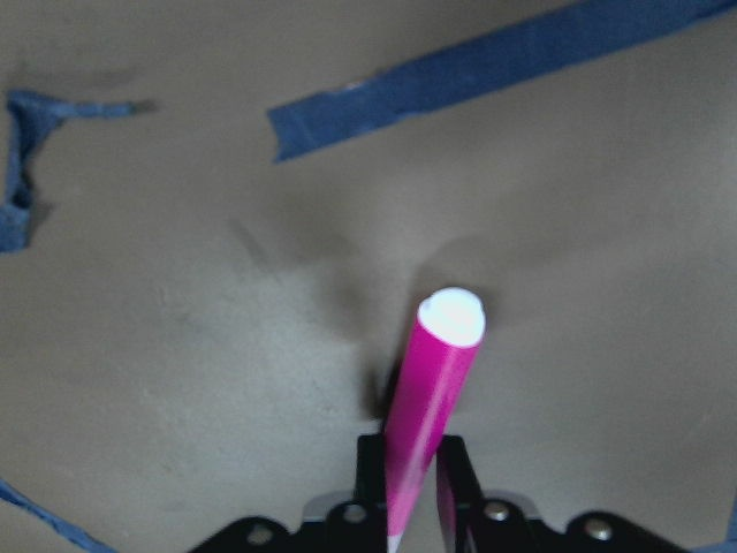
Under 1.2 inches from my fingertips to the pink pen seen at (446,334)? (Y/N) N
